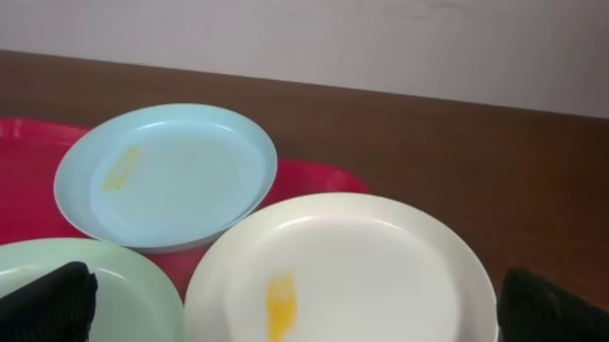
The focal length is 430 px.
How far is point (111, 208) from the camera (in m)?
0.351
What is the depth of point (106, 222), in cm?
33.5
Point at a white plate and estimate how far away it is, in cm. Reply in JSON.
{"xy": [345, 260], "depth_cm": 30.2}
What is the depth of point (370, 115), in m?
0.551
